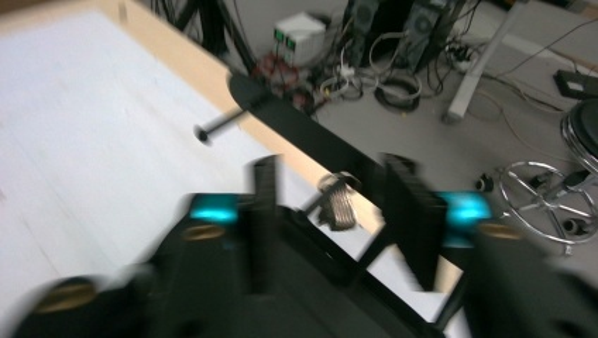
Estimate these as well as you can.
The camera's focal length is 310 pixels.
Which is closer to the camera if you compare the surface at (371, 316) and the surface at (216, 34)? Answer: the surface at (371, 316)
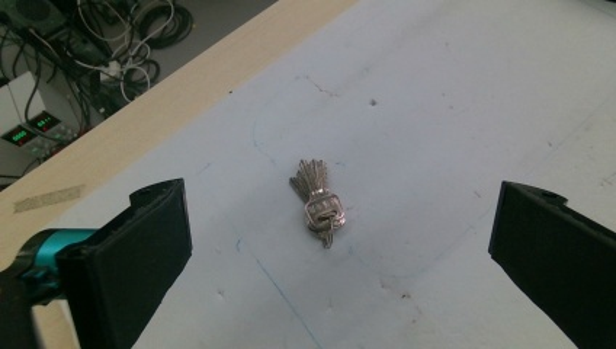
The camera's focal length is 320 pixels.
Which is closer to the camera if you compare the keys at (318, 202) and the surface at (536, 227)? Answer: the surface at (536, 227)
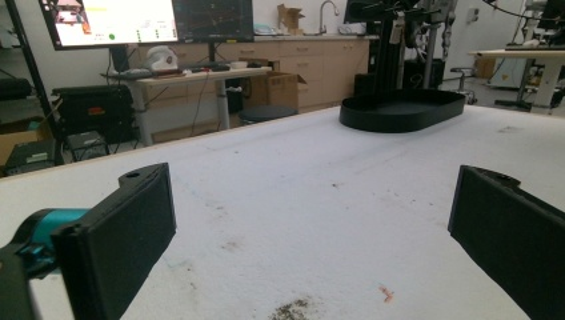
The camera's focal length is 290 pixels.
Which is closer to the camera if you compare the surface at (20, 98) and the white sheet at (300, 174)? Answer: the white sheet at (300, 174)
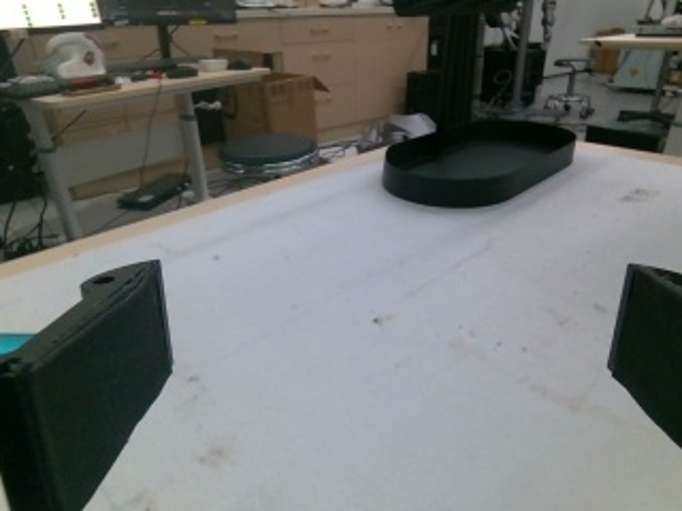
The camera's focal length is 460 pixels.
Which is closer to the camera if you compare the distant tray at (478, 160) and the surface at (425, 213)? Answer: the surface at (425, 213)
